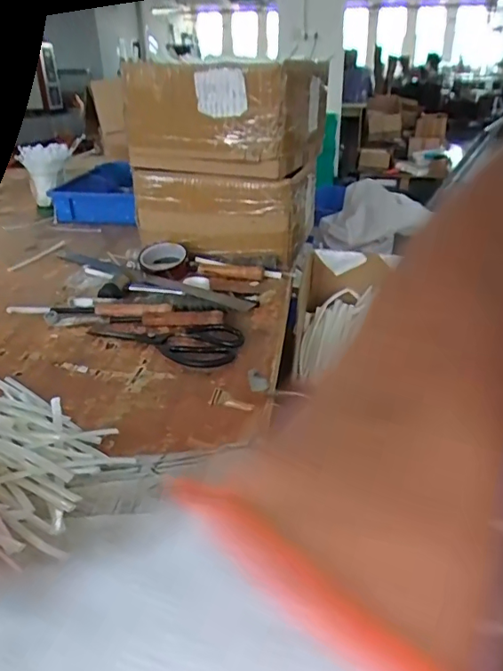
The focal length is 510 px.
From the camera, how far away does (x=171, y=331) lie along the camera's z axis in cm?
78.4

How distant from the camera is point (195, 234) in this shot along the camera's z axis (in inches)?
42.83

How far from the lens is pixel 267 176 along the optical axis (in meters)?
1.001

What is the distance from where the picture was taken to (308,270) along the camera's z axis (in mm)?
1040

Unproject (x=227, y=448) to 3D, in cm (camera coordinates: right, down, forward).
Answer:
(-2.6, 11.9, 53.1)

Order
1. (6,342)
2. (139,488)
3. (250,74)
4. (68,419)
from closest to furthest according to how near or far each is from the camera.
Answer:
(139,488)
(68,419)
(6,342)
(250,74)

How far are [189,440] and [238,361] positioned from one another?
0.181 meters

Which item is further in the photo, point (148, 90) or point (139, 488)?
point (148, 90)

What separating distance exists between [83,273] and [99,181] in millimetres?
782

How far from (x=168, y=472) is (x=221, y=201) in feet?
2.250

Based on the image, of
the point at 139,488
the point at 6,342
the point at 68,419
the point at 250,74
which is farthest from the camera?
the point at 250,74

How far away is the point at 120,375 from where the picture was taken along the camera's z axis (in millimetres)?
669

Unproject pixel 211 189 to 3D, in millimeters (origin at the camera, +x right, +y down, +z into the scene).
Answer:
(-83, -299, 1045)

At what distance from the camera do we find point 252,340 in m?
0.763

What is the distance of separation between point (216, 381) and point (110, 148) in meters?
1.557

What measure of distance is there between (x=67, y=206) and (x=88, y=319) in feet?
2.367

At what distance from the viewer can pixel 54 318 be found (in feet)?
2.689

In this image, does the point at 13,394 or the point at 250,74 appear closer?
the point at 13,394

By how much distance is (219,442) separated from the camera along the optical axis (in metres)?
0.540

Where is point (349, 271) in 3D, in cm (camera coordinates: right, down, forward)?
(20.3, -13.1, 104.9)

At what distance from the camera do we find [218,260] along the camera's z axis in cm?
105.4

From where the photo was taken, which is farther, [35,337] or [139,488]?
[35,337]

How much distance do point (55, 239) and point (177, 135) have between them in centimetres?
47.5
